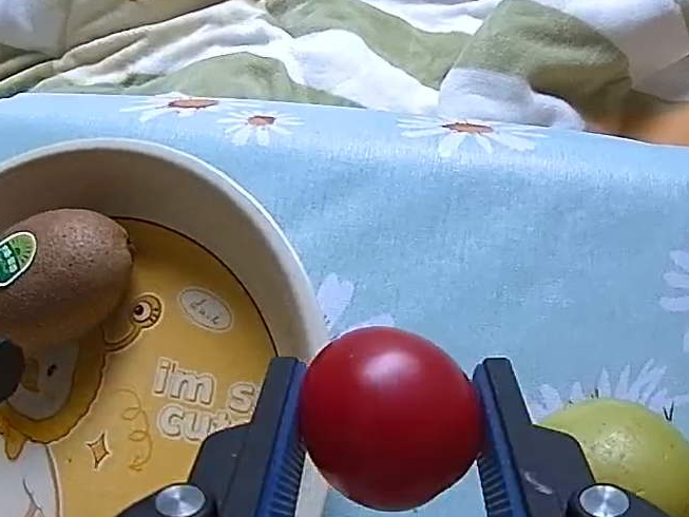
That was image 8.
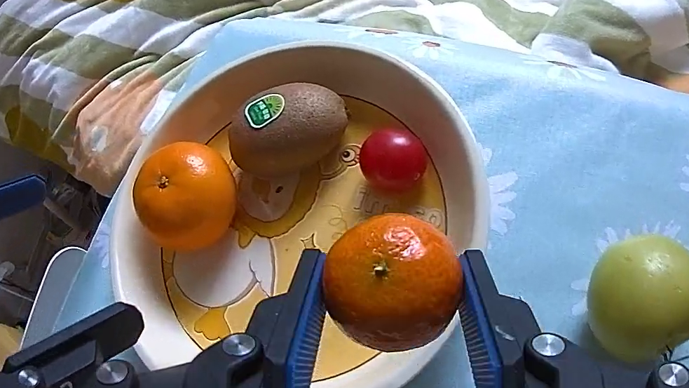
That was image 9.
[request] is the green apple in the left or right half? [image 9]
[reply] right
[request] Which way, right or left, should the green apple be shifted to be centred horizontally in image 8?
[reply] left
